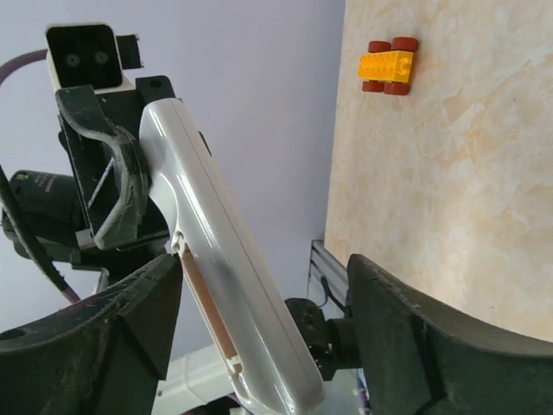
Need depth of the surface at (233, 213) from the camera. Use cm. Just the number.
13.6

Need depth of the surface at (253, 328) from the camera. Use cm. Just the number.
12.3

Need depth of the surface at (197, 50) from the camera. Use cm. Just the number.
65.1

